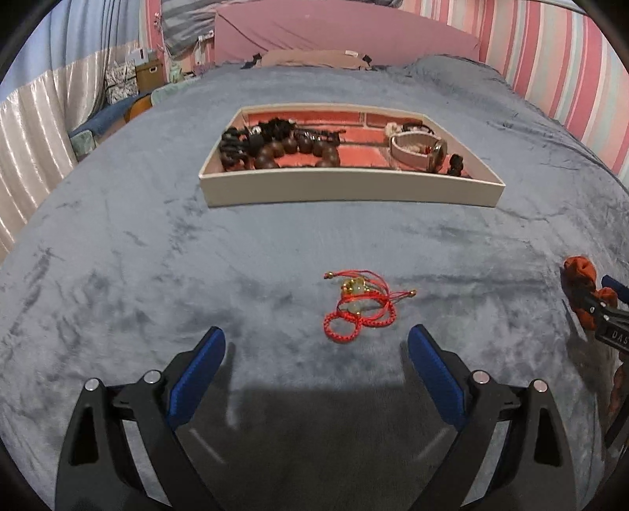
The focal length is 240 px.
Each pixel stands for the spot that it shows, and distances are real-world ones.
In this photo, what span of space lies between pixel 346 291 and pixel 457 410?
0.330 feet

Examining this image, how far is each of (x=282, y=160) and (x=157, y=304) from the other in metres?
0.21

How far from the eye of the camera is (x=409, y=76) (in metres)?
1.09

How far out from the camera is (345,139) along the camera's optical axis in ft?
1.05

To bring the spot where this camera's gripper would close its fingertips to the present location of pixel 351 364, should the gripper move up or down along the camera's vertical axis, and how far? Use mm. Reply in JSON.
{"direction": "down", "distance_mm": 25}

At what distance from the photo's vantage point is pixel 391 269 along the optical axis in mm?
169

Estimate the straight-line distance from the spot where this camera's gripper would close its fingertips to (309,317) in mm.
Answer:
14

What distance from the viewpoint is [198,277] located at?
15.9cm

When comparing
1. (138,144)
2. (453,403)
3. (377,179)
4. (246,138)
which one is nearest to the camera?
(453,403)

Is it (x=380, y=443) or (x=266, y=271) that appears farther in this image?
(x=266, y=271)

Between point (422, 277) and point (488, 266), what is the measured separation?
3.05 inches

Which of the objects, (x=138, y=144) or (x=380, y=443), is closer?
(x=380, y=443)

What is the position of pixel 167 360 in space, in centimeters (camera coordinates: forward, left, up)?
(11.8, 9.0, -6.3)

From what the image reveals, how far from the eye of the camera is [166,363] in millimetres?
117

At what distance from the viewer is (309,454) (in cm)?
9.2

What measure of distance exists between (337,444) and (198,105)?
0.70 meters

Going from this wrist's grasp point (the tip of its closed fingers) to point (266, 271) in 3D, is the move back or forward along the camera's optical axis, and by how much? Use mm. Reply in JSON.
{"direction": "forward", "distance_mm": 35}

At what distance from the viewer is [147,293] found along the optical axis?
14.6cm

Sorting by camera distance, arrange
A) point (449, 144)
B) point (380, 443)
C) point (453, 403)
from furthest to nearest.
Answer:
point (449, 144), point (380, 443), point (453, 403)

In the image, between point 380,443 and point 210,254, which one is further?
point 210,254

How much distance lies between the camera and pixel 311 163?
267 mm

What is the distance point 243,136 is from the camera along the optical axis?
24.9cm

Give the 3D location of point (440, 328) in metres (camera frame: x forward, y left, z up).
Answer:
(0.137, -0.081, -0.046)

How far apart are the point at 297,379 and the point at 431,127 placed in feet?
1.42

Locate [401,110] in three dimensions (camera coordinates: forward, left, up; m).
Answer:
(0.477, -0.207, 0.354)

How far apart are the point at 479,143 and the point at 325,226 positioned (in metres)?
0.47

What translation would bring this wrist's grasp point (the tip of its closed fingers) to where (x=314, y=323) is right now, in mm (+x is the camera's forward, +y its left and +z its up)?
(11, 0, -4)
